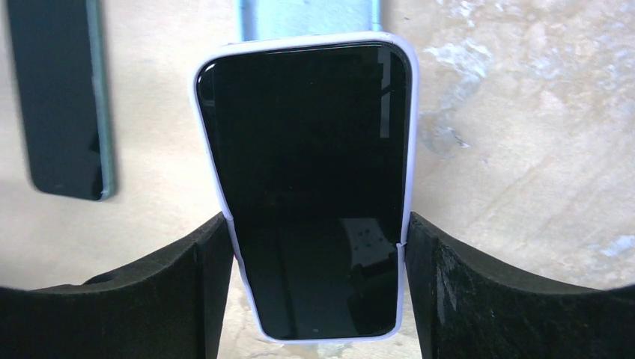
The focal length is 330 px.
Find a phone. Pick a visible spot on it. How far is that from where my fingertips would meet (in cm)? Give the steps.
Where the fingertips would meet: pixel (320, 218), depth: about 15.0 cm
Phone: pixel (307, 179), depth: about 11.9 cm
Forward = object depth - fingertip depth = 11.9 - 15.0 = -3.1 cm
Right of the fingertips: about -0.4 cm
Down from the fingertips: about -1.7 cm
Distance = sqrt(forward^2 + right^2 + down^2) = sqrt((-3.1)^2 + (-0.4)^2 + (-1.7)^2) = 3.6 cm
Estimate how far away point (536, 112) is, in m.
0.161
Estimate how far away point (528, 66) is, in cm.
15.7
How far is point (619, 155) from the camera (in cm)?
15.7
